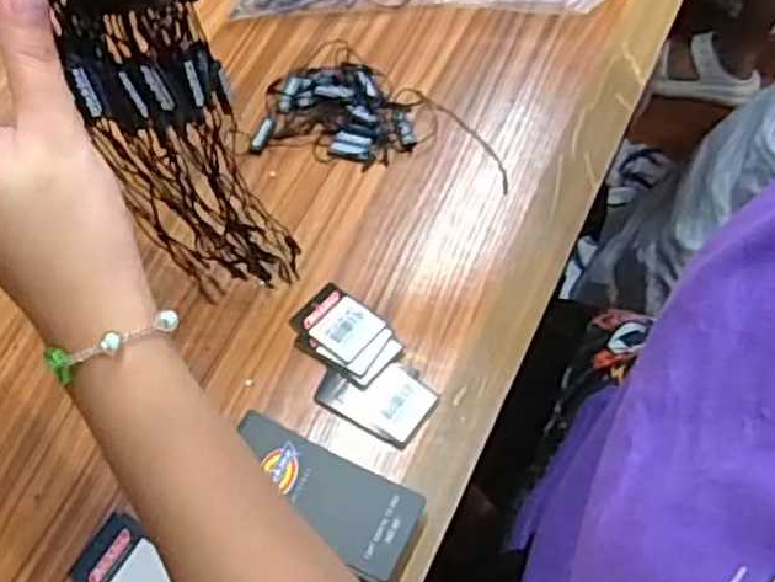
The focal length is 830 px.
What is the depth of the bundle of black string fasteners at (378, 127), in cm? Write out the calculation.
Opposite edges: (249, 140), (510, 179)
Real span ~ 18.0 cm
Apparent span = sqrt((510 - 249)**2 + (179 - 140)**2) = 264 px
Distance = focal length * real span / apparent span = 830 * 18.0 / 264 = 56.6 cm
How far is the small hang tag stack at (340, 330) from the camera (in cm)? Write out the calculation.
Opposite edges: (301, 308), (388, 366)
Real span ~ 6.3 cm
Apparent span = sqrt((388 - 301)**2 + (366 - 308)**2) = 105 px
Distance = focal length * real span / apparent span = 830 * 6.3 / 105 = 49.8 cm
